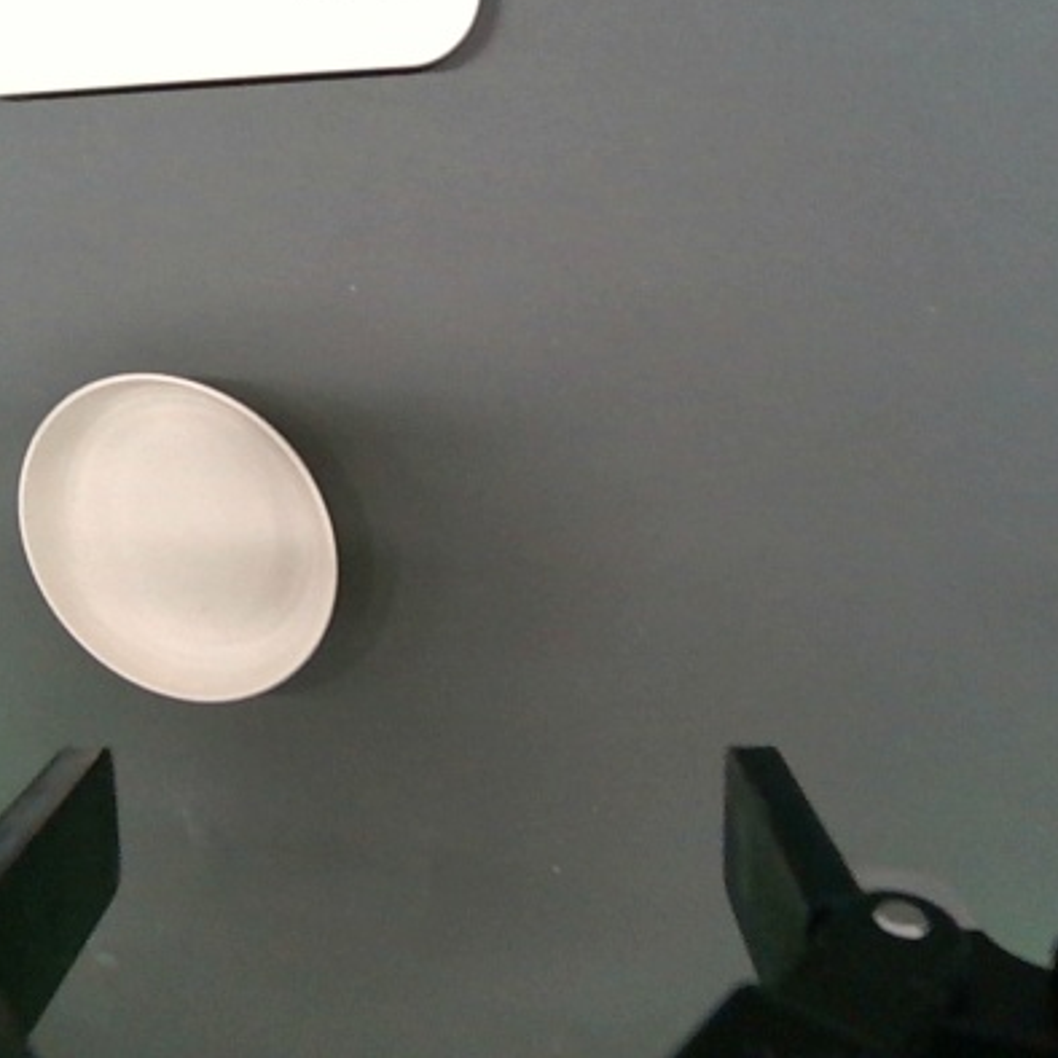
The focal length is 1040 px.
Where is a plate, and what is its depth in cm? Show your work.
Location: (178, 541)
Edges: (53, 411), (303, 662)
Size in the image = sqrt((303 - 53)^2 + (662 - 411)^2) = 354 px
Physical size: about 19.8 cm
Distance from the camera = focal length * physical size / size in the image = 1040 * 19.8 / 354 = 58.2 cm
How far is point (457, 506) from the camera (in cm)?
56.0
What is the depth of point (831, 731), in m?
0.544
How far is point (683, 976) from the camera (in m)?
0.610
